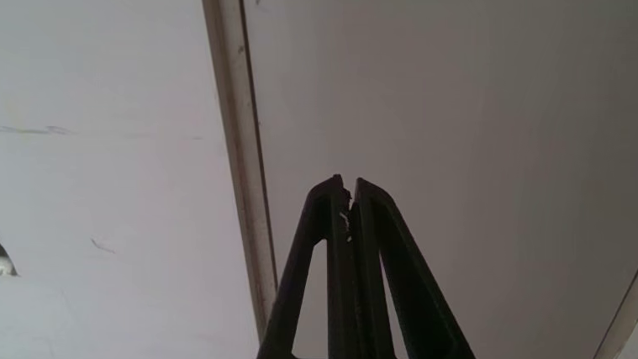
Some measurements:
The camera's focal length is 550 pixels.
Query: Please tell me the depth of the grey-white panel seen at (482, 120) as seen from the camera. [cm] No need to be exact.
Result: 63
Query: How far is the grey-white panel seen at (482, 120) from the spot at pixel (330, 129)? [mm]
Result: 173
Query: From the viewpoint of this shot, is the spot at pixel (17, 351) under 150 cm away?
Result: Yes
